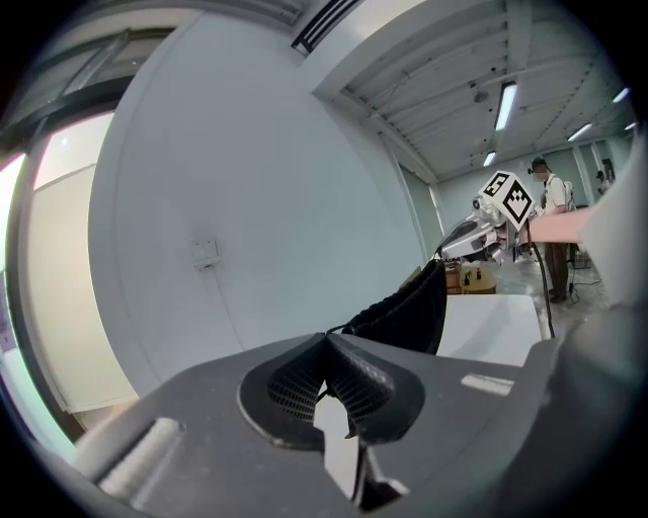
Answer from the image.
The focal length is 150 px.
Determine whether the point at column 254, row 237 is located at a distance greater than 39 inches from the camera. Answer yes or no. No.
Is the point at column 239, row 325 nearer than 8.2 inches to the camera or not? Answer yes or no. No.
Compared with the point at column 459, row 281, is the point at column 389, row 286 farther from the camera? Answer yes or no. No.
Say how much deeper the point at column 438, row 200 sits than the point at column 399, row 135. 84.8 inches.
